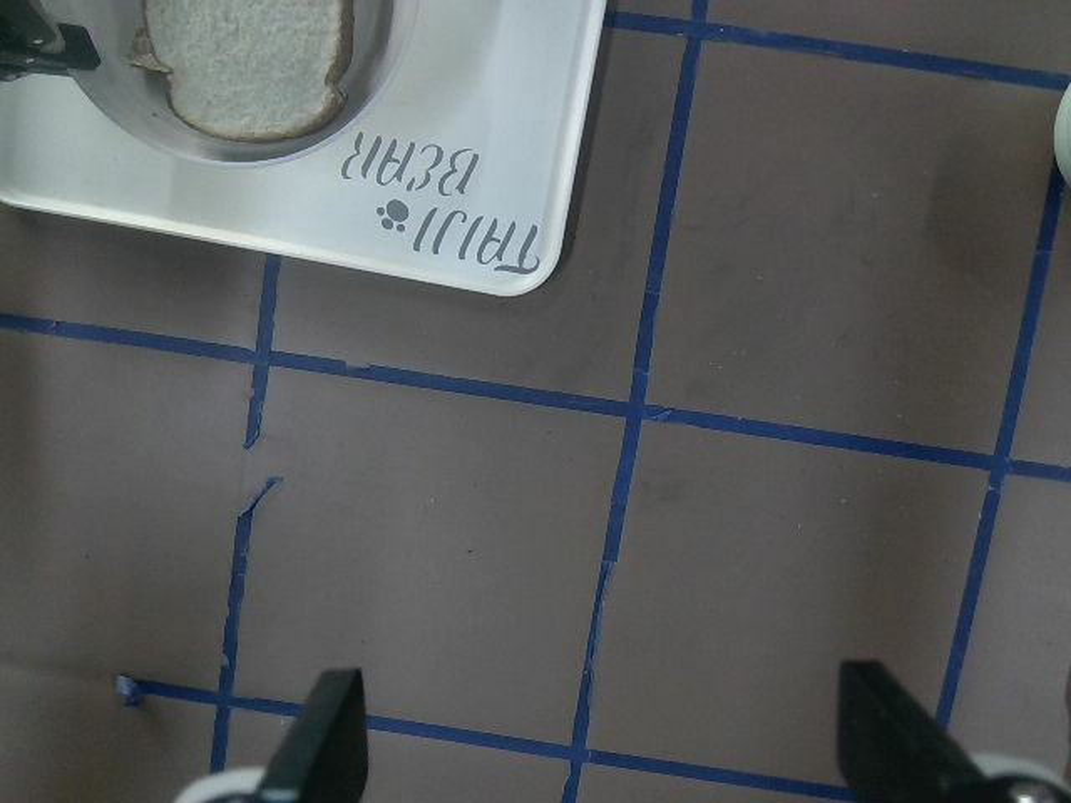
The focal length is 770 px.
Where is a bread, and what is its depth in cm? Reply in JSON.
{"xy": [255, 67], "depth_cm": 39.7}
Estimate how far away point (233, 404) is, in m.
0.50
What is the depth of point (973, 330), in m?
0.49
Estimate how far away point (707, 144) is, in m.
0.48
